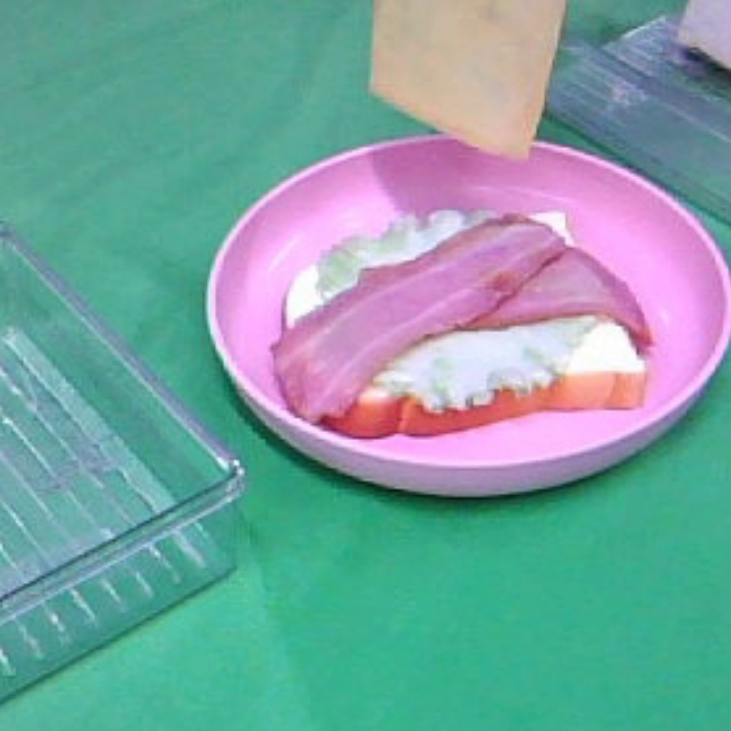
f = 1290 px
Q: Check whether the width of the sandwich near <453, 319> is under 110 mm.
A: Nope
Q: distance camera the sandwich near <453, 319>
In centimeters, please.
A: 51.0 cm
